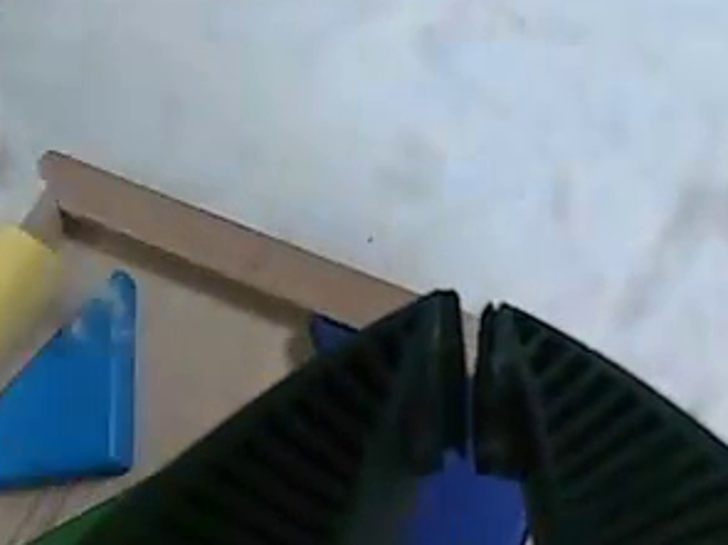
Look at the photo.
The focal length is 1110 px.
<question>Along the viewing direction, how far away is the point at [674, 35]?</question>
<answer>220 mm</answer>
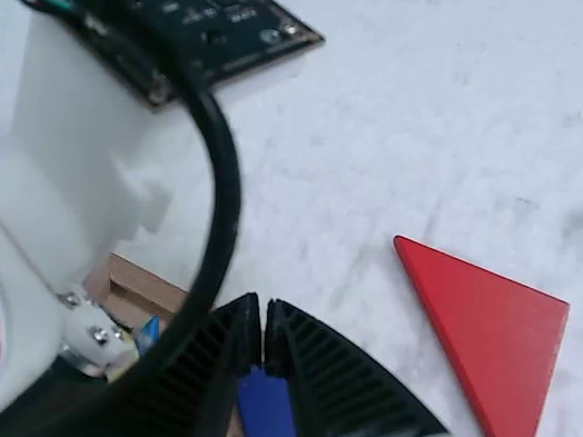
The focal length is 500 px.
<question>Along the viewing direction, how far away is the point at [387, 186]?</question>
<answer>229 mm</answer>
